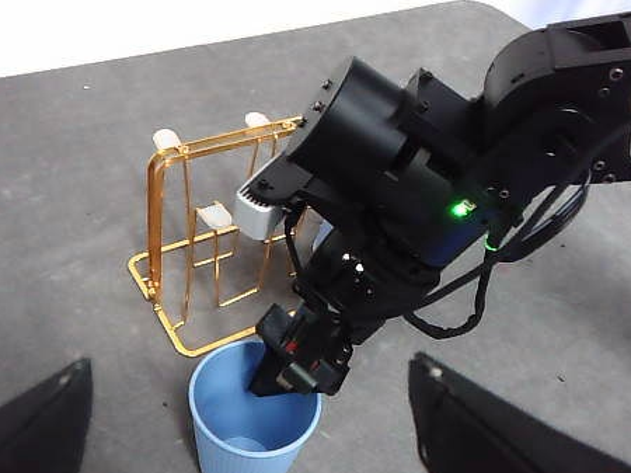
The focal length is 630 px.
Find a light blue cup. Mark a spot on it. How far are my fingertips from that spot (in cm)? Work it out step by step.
Where the fingertips would meet: pixel (250, 376), depth ~ 13.3 cm
Light blue cup: pixel (248, 435), depth ~ 47.7 cm
Ahead = object depth - fingertip depth = 47.7 - 13.3 = 34.4 cm
Right of the fingertips ~ -0.2 cm
Down from the fingertips ~ 11.4 cm
Total distance = sqrt(ahead**2 + right**2 + down**2) = sqrt(34.4**2 + (-0.2)**2 + 11.4**2) = 36.2 cm
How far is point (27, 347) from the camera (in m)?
0.536
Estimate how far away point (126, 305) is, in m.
0.579
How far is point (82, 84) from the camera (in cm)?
81.9
